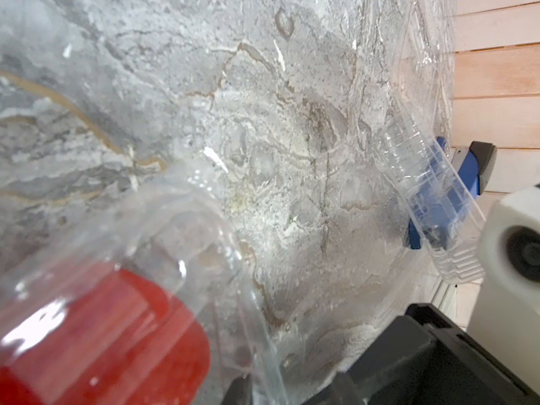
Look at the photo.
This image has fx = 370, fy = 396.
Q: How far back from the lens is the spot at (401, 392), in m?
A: 0.168 metres
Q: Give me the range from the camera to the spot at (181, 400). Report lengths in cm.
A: 9.3 centimetres
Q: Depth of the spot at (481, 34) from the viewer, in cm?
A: 51.6 centimetres
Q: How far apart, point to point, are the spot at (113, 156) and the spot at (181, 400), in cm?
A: 5.8 centimetres
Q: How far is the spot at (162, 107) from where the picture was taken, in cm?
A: 10.8 centimetres
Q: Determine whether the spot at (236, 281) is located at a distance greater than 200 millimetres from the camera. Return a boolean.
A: false
